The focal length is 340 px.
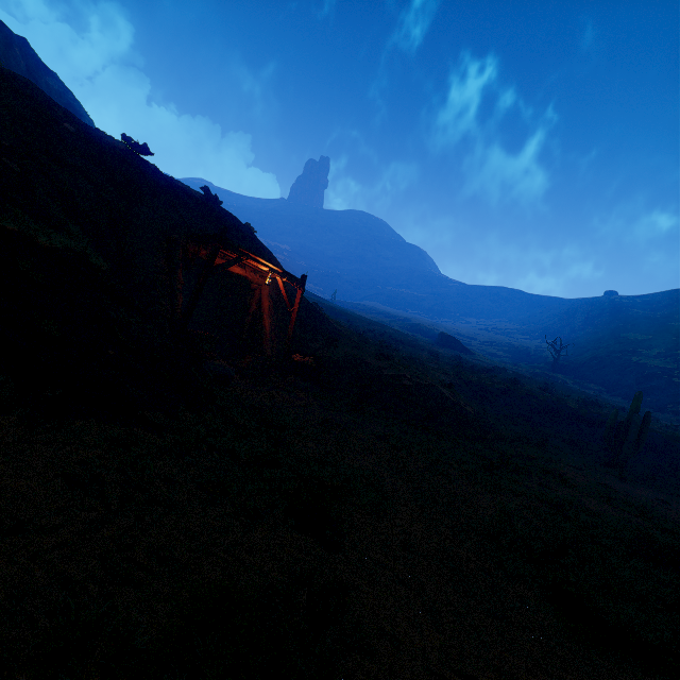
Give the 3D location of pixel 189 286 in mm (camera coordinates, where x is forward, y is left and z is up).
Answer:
(19844, 8775, 3132)

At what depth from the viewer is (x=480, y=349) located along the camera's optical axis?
6825cm

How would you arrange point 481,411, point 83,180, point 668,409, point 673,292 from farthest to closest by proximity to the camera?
point 673,292
point 668,409
point 481,411
point 83,180

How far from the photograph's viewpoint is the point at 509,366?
55375mm

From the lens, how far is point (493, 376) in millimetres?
29141

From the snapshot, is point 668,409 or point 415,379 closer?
point 415,379

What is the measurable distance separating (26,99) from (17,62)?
3131 centimetres

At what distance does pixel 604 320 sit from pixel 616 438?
223 feet

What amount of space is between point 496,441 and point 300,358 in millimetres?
9590

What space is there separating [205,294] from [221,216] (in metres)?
4.39

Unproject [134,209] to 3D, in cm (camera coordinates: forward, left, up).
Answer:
(1224, 740, 469)

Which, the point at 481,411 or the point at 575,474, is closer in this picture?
the point at 575,474

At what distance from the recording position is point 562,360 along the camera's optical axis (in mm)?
61312

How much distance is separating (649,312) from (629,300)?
369 inches

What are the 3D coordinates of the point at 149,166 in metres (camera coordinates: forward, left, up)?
(15.20, 8.52, 7.76)

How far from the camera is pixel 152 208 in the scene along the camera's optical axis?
1274 cm

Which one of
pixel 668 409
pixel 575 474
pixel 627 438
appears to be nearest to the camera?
pixel 575 474

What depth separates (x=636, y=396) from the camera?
56.7 feet

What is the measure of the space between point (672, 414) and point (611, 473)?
32460 mm

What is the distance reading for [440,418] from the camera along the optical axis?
1486cm

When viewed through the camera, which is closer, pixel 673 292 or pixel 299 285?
pixel 299 285

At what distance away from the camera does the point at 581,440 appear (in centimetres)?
2247

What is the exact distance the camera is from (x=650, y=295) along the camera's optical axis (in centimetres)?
7831
